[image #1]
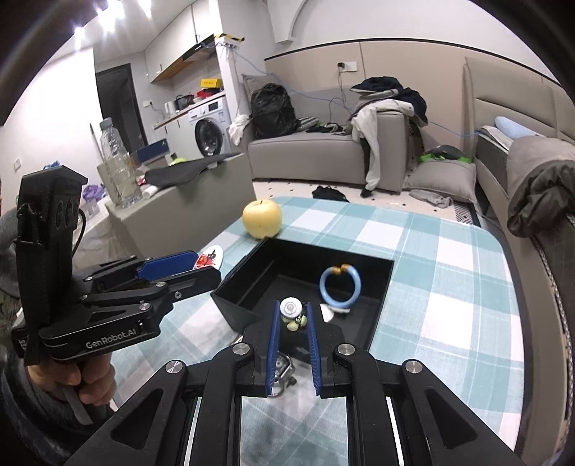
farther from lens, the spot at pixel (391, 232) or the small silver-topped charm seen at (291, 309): the spot at pixel (391, 232)
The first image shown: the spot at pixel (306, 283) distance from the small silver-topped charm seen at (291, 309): 20.0 centimetres
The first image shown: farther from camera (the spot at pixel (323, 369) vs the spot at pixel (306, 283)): the spot at pixel (306, 283)
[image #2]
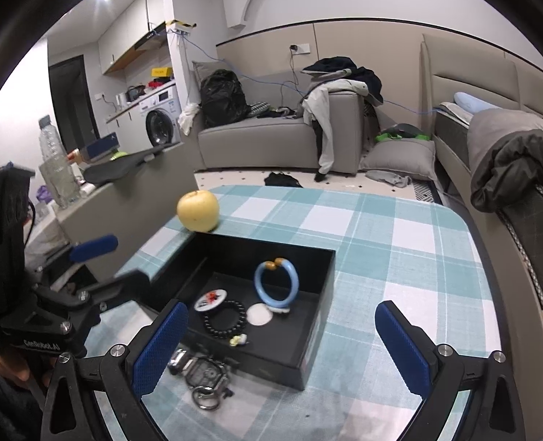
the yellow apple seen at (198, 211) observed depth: 35.5 centimetres
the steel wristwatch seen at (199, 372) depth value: 17.2 centimetres
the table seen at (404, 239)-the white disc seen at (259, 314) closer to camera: the white disc
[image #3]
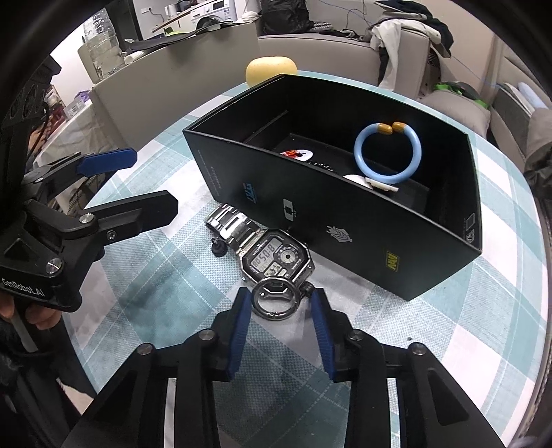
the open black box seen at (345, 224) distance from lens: 10.1 centimetres
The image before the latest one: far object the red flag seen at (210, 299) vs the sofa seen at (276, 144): the sofa
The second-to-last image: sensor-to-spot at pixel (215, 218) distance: 38.0 centimetres
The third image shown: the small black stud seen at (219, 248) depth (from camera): 14.5 centimetres
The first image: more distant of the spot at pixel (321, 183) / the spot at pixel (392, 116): the spot at pixel (321, 183)
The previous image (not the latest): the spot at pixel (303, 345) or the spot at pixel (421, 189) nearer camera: the spot at pixel (303, 345)
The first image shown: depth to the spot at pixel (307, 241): 40.6 centimetres
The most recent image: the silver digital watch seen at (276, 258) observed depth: 12.9 centimetres
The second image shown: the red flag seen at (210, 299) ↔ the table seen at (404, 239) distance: 28.7 centimetres
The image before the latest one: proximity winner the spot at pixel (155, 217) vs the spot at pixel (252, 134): the spot at pixel (155, 217)
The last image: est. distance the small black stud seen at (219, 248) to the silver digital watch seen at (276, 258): 4.4 centimetres
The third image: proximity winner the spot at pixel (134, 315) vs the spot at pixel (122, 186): the spot at pixel (134, 315)
